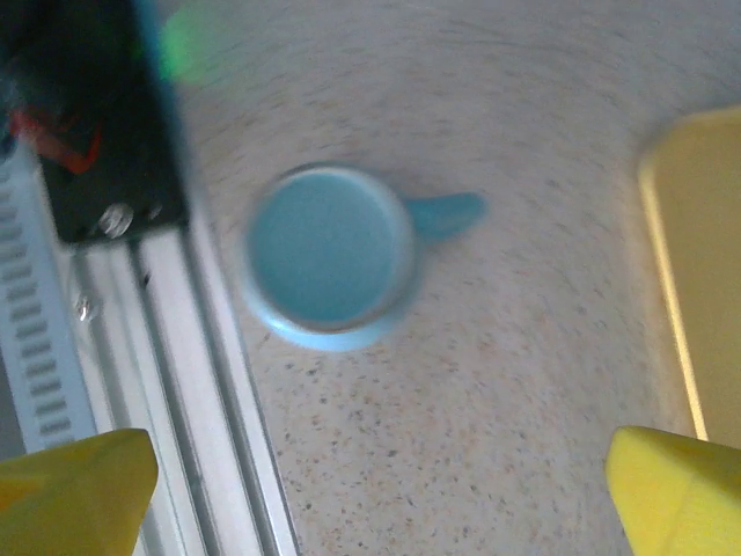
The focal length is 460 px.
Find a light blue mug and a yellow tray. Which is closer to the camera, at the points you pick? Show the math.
Light blue mug: at (332, 246), depth ≈ 15.2 cm
Yellow tray: at (690, 173), depth ≈ 25.4 cm
Comparison: 15.2 < 25.4
Closer: light blue mug
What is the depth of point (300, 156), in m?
0.255
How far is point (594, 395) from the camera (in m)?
0.251
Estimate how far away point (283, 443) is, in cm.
24.8
